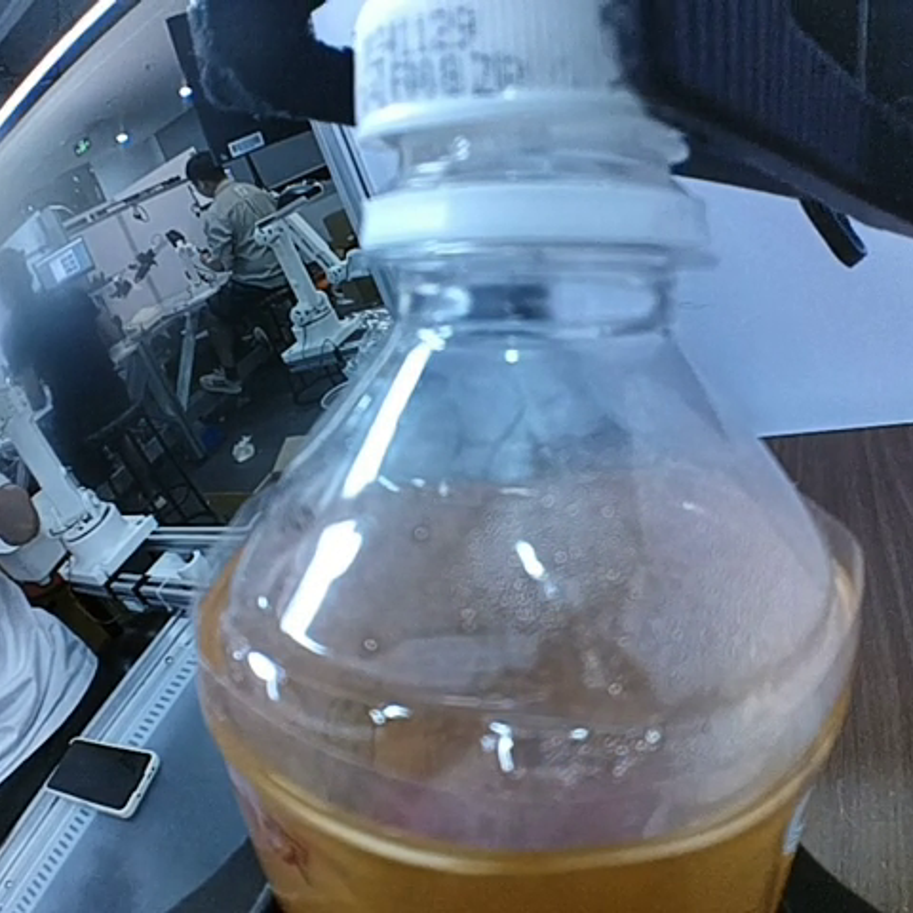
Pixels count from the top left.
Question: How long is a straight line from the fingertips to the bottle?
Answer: Approximately 5.6 centimetres

